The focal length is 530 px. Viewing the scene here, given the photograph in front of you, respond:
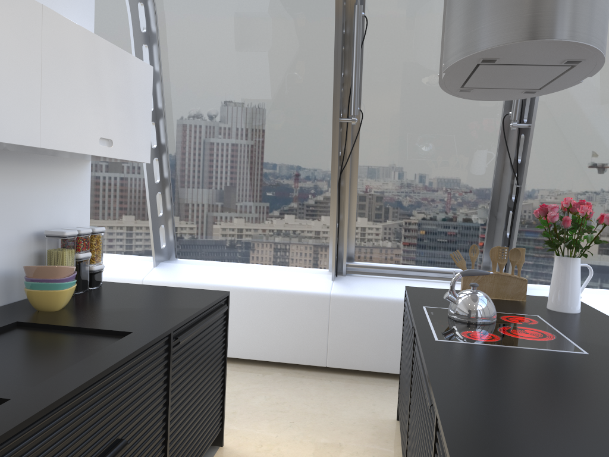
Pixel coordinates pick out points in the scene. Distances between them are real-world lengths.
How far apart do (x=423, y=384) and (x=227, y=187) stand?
2.99 metres

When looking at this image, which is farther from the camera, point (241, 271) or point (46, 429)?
point (241, 271)

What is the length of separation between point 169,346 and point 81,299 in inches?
26.6

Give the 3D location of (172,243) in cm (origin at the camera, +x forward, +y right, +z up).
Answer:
(472, -118, -13)

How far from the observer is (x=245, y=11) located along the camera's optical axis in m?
3.97

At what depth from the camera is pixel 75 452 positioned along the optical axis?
1436mm

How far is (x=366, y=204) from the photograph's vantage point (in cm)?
434

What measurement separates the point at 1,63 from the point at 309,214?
2.95 m

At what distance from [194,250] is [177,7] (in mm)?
2012

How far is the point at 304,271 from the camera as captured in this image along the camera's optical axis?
14.8 feet

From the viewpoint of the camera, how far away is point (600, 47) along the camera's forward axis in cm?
180

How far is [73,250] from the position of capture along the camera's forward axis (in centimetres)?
250

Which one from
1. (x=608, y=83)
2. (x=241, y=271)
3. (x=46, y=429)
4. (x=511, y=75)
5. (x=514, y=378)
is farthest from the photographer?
(x=241, y=271)

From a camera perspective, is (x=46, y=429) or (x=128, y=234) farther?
(x=128, y=234)

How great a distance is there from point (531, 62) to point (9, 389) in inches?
79.9

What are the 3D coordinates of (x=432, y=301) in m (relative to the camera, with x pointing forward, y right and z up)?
(2.84, 0.69, -0.39)

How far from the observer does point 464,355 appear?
1882 mm

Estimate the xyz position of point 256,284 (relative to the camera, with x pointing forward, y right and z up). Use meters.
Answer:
(4.22, -0.39, -0.45)

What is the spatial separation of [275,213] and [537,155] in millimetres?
2120

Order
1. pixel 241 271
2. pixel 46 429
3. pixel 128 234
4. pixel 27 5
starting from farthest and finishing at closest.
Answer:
1. pixel 128 234
2. pixel 241 271
3. pixel 27 5
4. pixel 46 429

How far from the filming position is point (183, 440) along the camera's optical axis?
90.2 inches

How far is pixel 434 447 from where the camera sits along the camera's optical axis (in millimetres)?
1411

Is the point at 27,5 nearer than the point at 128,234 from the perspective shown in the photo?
Yes
